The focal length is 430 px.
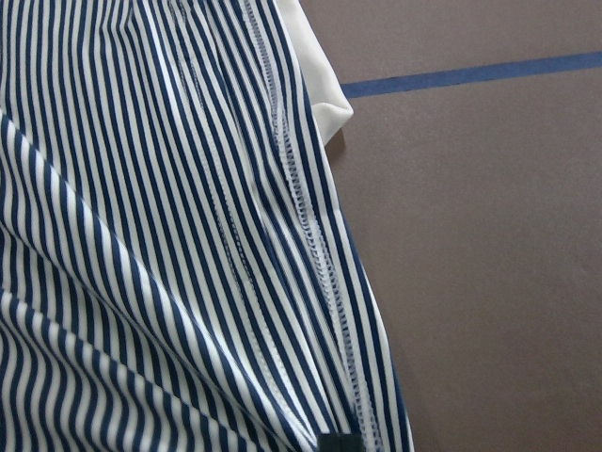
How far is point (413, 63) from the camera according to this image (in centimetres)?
24.0

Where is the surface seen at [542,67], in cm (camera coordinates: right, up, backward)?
(13.0, 8.5, -23.5)

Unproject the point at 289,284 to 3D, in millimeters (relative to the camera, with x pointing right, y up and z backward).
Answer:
(-6, -26, -188)

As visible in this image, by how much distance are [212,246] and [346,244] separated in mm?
61

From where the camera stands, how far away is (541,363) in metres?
0.178

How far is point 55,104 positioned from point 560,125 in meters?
0.263

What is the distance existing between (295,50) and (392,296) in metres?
0.142

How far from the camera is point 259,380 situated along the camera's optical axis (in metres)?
0.173

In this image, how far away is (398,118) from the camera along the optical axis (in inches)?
8.95

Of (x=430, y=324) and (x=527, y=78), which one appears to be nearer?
(x=430, y=324)

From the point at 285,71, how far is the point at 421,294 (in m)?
0.128

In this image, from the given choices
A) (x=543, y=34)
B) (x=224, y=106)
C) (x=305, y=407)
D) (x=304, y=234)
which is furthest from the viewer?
(x=543, y=34)

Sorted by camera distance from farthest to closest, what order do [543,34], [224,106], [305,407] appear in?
[543,34] > [224,106] > [305,407]

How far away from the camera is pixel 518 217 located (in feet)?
0.665

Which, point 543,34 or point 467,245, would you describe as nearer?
point 467,245

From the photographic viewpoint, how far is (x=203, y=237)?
0.650 ft

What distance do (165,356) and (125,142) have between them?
0.108 meters

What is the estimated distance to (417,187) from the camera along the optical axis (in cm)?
21.1

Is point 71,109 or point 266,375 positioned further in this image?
point 71,109

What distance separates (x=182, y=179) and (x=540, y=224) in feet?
0.554

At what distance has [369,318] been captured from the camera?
7.21 inches

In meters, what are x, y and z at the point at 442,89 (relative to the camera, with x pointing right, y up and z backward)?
(0.075, 0.072, -0.233)

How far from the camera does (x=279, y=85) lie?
0.220m
